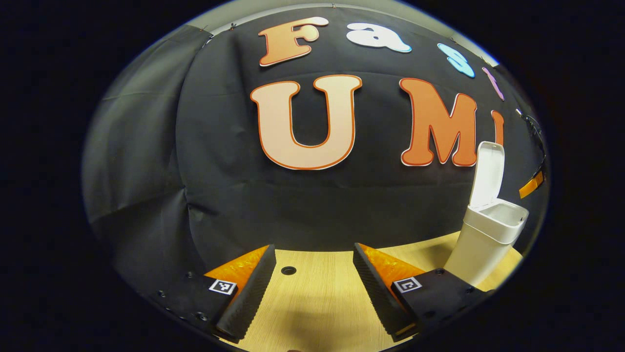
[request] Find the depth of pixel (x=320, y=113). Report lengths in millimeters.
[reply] 393 mm
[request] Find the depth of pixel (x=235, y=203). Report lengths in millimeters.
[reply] 466 mm
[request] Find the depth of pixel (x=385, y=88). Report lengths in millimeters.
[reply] 337 mm
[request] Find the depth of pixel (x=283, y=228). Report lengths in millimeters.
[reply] 530 mm
